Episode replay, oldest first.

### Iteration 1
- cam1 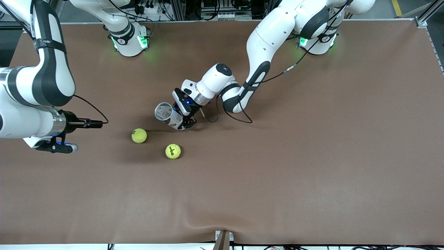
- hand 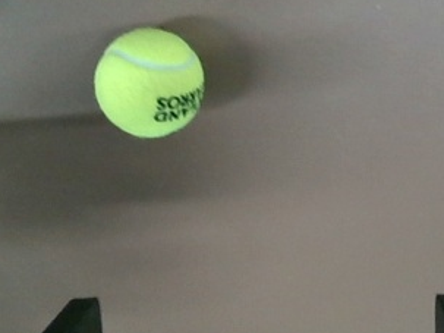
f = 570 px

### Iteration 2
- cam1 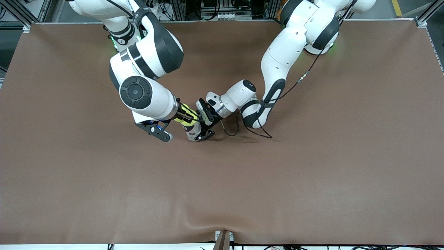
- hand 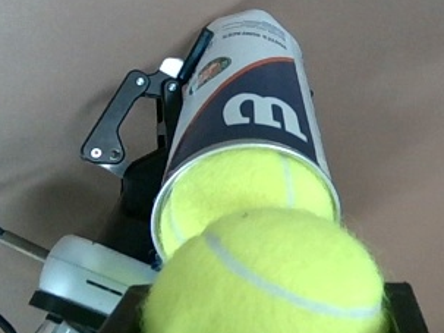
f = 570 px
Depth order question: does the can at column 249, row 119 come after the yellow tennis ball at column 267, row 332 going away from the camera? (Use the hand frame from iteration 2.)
Yep.

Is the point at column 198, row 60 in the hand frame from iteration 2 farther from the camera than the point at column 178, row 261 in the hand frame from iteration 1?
Nope.

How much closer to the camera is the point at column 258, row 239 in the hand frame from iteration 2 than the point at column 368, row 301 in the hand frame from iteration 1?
35.4 centimeters.

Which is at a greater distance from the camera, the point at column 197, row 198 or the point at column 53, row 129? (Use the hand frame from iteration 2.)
The point at column 53, row 129.

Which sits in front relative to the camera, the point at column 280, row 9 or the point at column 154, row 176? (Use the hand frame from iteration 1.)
The point at column 280, row 9.

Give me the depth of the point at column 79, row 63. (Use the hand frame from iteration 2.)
42.2 centimeters.

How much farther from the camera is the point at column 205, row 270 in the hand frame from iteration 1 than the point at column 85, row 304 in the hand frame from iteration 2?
24.9 centimeters.

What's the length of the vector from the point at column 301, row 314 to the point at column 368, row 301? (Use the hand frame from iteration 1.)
6.1 centimeters.

